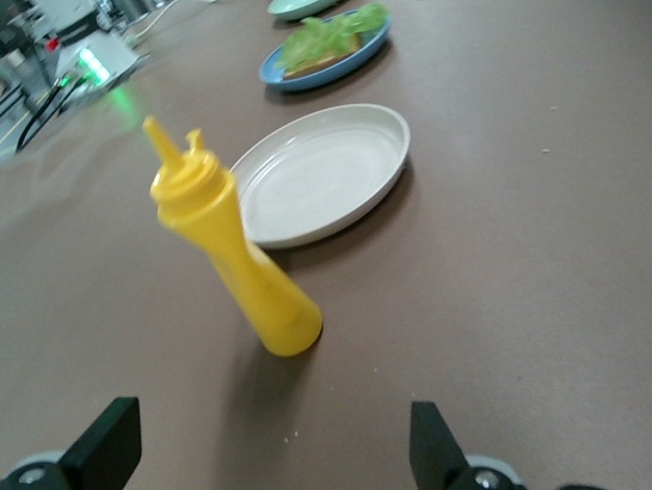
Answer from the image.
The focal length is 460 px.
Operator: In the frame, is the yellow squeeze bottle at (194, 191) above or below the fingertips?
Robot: Above
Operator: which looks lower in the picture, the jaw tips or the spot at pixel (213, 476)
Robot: The spot at pixel (213, 476)
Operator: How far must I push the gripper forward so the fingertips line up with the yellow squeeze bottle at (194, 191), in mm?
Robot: 71 millimeters
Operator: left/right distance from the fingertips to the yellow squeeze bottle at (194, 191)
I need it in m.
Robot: Left 0.045 meters
